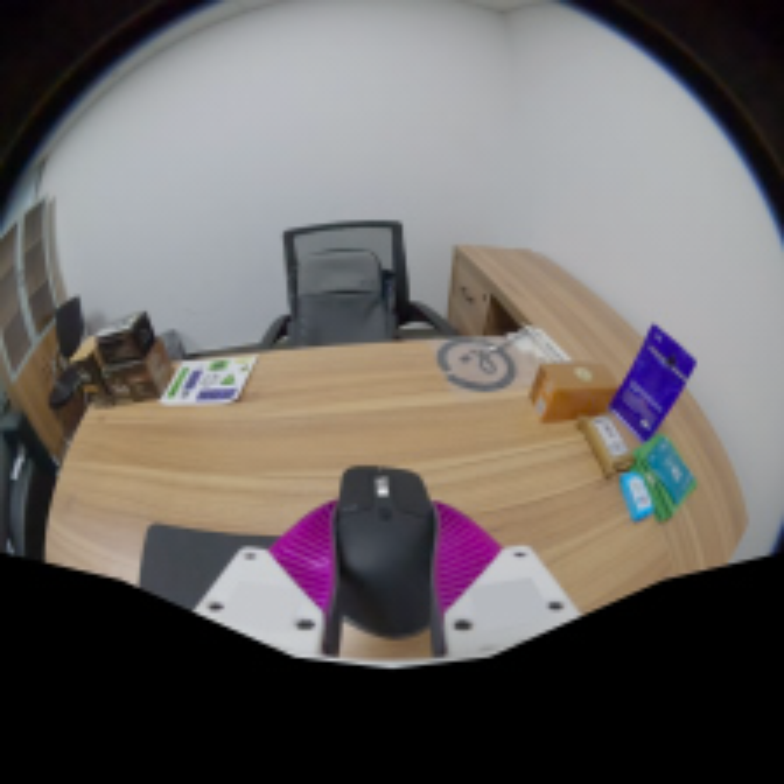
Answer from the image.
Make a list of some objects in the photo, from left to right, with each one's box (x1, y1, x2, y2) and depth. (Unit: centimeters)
- black mouse pad: [140, 525, 276, 609], 27.0 cm
- white printed paper: [161, 357, 256, 406], 54.0 cm
- black office chair: [262, 220, 458, 350], 100.0 cm
- wooden cabinet: [448, 248, 528, 336], 112.8 cm
- white printed paper: [514, 326, 570, 364], 65.2 cm
- brown cardboard box: [528, 360, 616, 424], 43.0 cm
- blue packet: [620, 472, 654, 522], 33.7 cm

